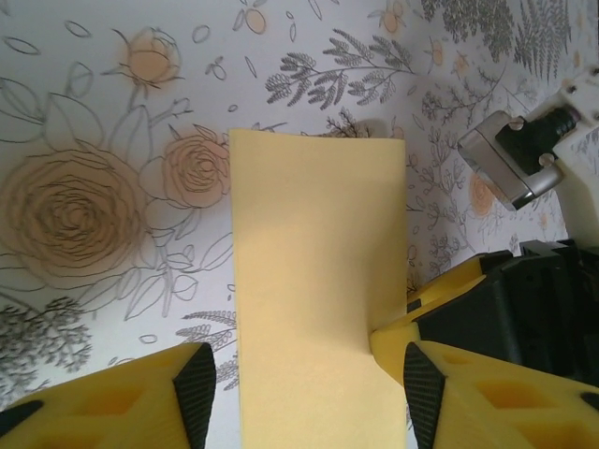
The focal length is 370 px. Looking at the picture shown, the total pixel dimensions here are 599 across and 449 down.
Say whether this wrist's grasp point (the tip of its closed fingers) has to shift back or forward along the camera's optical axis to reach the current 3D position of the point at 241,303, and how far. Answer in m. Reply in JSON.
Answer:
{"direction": "forward", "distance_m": 0.052}

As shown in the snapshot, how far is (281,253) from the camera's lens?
0.513ft

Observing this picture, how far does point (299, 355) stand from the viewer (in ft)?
0.539

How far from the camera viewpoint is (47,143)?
4.06 inches

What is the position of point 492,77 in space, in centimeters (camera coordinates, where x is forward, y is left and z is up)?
(27.6, -14.5, 11.3)

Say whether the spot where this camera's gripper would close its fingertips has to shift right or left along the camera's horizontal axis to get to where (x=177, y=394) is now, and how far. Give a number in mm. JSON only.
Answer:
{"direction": "left", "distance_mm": 26}

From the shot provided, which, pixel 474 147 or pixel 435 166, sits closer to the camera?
pixel 474 147

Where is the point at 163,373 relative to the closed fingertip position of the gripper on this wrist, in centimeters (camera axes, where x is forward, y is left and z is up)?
(-2.1, 3.0, 0.4)

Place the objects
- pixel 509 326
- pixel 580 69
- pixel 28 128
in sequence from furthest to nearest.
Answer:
1. pixel 580 69
2. pixel 509 326
3. pixel 28 128

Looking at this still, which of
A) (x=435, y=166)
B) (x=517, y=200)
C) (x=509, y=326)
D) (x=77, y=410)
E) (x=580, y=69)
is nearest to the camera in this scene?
(x=77, y=410)

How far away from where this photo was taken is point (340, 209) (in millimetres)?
174

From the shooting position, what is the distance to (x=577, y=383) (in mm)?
66

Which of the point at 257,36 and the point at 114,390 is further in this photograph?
the point at 257,36

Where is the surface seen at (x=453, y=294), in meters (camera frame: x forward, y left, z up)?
(0.152, -0.063, -0.029)

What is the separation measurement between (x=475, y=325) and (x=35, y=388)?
14.7 centimetres

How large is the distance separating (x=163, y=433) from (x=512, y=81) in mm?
346

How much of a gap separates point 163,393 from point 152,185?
0.076 meters

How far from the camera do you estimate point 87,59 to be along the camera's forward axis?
0.355 feet

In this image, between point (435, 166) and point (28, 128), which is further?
point (435, 166)

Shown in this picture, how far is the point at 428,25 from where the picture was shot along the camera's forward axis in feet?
0.719

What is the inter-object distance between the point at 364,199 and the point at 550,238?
29.9 cm

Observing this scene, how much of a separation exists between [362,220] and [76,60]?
0.432 feet

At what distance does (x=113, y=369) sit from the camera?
2.95 inches

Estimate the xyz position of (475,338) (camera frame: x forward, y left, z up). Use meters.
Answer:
(0.138, -0.066, -0.043)

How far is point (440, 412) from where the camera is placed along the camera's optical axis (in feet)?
0.231

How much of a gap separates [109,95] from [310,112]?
82 mm

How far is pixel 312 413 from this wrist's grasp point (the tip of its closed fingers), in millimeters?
93
